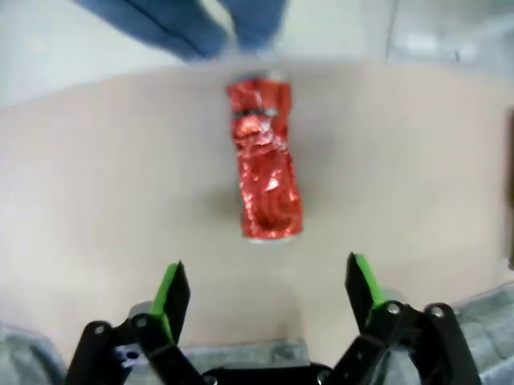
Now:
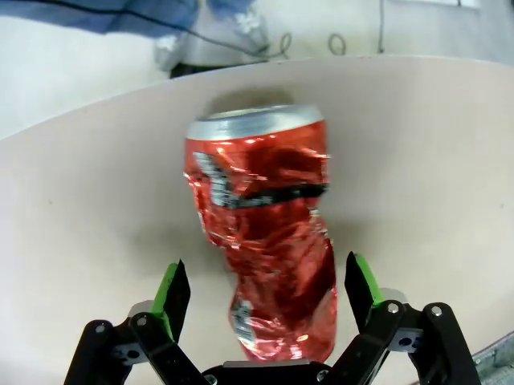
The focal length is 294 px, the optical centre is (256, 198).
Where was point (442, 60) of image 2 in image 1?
[377, 57]
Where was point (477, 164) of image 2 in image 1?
[406, 122]
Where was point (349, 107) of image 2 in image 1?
[319, 78]
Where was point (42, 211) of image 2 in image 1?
[122, 122]
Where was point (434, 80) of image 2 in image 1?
[371, 68]
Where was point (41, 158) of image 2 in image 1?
[133, 87]
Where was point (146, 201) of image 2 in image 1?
[198, 119]
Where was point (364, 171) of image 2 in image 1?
[327, 115]
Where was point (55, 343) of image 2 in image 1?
[85, 244]
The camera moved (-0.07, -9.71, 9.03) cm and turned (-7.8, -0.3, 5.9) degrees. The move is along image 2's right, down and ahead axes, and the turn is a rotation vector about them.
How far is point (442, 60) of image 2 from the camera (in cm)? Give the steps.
In image 1: (377, 57)
Lens distortion: too large to triangulate
Depth by eye ~ 11.9 cm
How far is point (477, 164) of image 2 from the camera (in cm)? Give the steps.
In image 1: (406, 122)
Lens distortion: too large to triangulate
Depth by eye ~ 14.0 cm
